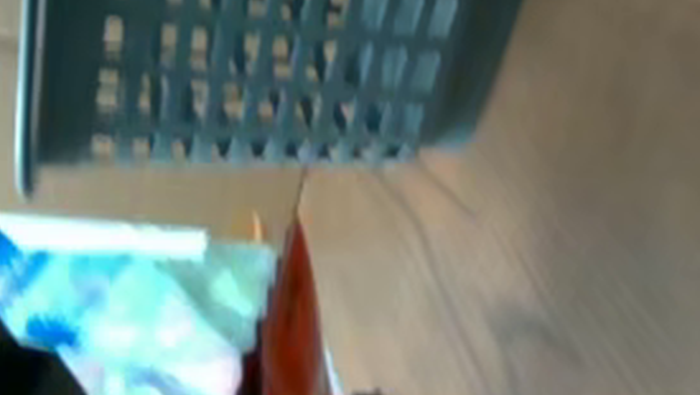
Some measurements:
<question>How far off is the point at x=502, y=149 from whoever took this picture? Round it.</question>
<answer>It's roughly 0.51 m from the lens.</answer>
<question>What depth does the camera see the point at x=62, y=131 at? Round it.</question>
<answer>0.46 m from the camera.</answer>
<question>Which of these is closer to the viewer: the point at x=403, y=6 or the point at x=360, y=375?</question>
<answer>Looks like the point at x=403, y=6.</answer>
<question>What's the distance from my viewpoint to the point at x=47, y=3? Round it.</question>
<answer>I'd say 0.41 m.</answer>
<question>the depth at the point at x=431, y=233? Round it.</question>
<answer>The camera is 0.61 m from the point at x=431, y=233.</answer>
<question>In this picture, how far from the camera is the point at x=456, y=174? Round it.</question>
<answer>About 0.58 m from the camera.</answer>
